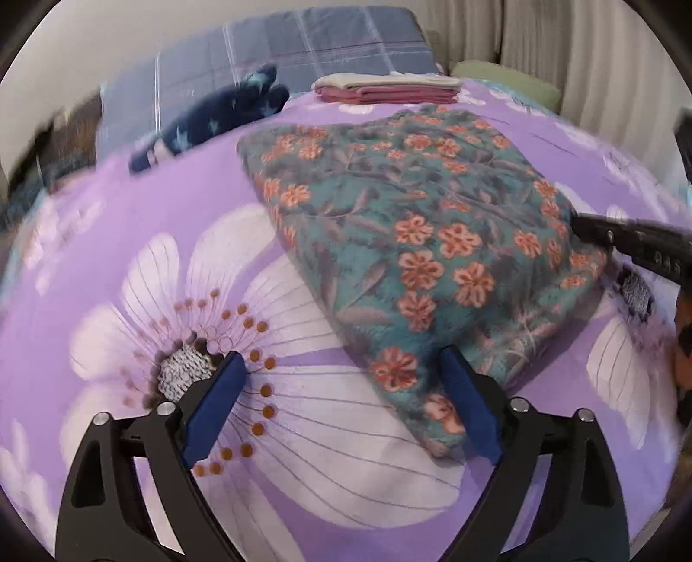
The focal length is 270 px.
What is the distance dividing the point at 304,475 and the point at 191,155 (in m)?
0.366

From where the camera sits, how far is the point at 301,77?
765 millimetres

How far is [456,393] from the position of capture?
0.085 meters

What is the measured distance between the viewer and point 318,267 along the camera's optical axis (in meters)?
0.120

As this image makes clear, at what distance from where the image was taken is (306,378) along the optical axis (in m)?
0.105

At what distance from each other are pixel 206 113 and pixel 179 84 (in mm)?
653

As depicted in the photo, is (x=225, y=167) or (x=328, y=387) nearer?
(x=328, y=387)

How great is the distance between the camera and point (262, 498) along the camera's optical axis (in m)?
0.073

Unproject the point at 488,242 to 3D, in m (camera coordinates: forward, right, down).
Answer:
(0.113, 0.070, -0.019)

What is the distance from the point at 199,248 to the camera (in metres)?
0.157

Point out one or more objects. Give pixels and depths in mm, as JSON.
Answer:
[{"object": "flowered cloth", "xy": [414, 241], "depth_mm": 115}]

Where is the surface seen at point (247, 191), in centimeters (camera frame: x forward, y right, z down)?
(20.0, -7.8, -7.4)

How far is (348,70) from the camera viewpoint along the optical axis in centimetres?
80.7

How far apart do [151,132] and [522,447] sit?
103.6cm

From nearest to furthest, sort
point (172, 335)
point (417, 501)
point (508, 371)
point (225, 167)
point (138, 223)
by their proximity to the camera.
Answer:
point (417, 501), point (508, 371), point (172, 335), point (138, 223), point (225, 167)

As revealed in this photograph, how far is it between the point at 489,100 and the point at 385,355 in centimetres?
83.4

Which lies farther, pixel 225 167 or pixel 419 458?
pixel 225 167

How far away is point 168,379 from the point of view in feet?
0.342
